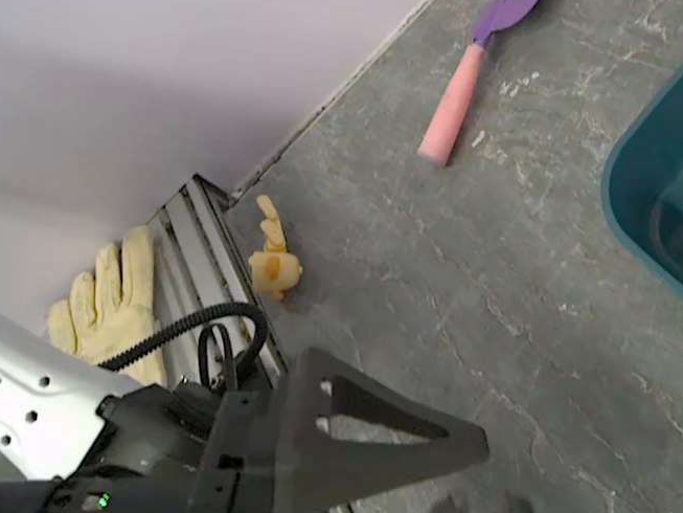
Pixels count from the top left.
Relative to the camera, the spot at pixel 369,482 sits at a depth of 25.3 centimetres.
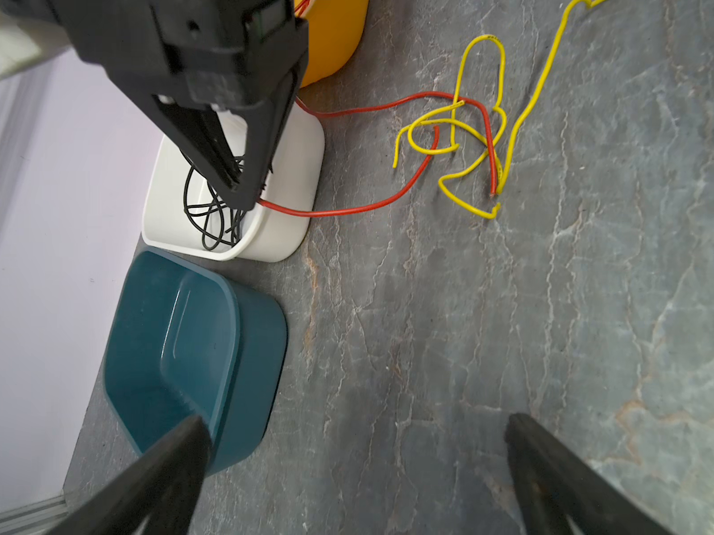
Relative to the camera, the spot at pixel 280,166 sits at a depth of 23.4 centimetres.
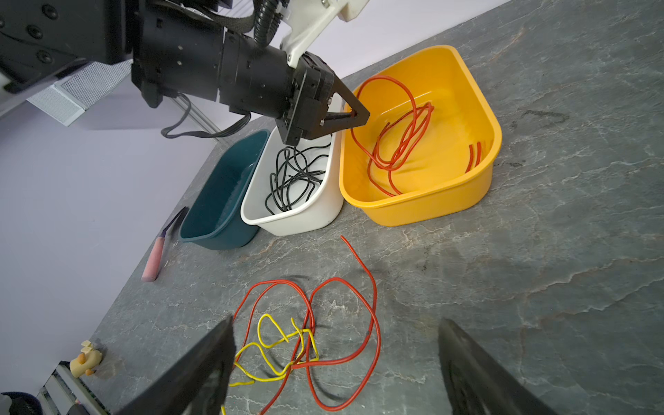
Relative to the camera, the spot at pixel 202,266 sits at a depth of 45.6 centimetres.
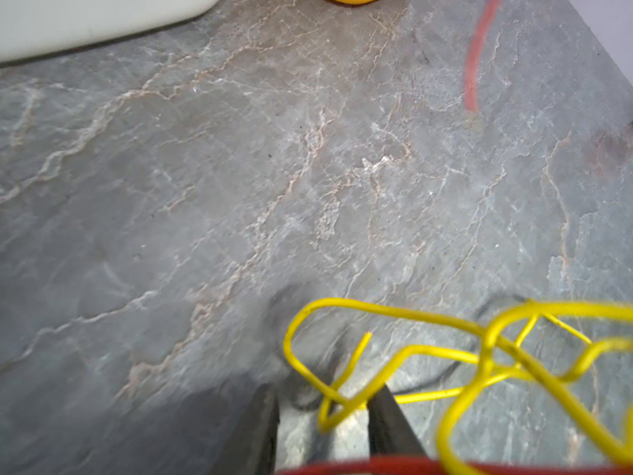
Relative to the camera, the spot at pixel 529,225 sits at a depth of 18.9 centimetres.
